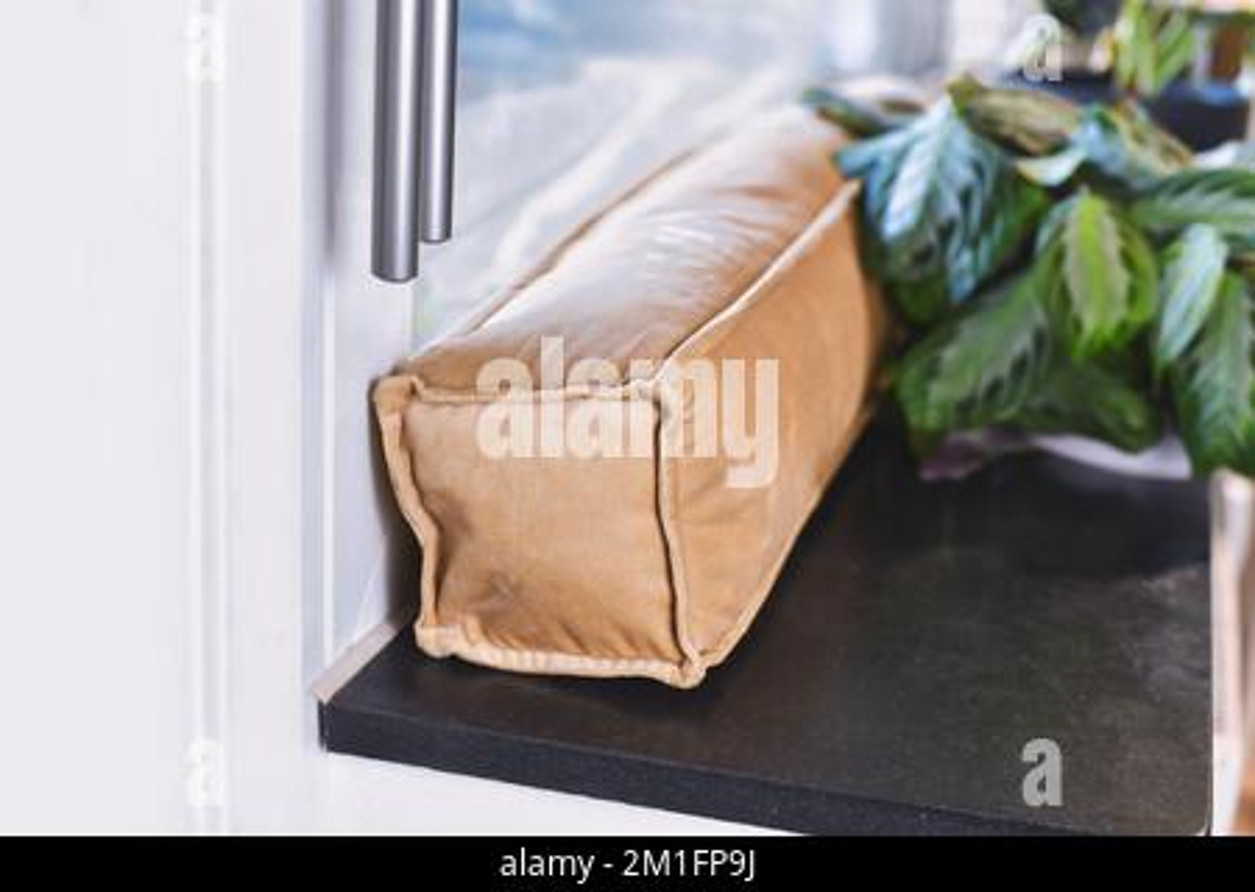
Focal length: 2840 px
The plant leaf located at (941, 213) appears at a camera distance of 1.73 meters.
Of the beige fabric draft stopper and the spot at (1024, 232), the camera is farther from the spot at (1024, 232).
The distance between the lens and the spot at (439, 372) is 1.45 meters.
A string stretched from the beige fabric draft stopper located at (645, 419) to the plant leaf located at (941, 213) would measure 0.41 meters.
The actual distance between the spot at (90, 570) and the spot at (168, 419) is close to 0.08 meters.
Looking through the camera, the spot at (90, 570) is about 1.35 meters away.
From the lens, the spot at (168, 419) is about 1.38 meters away.
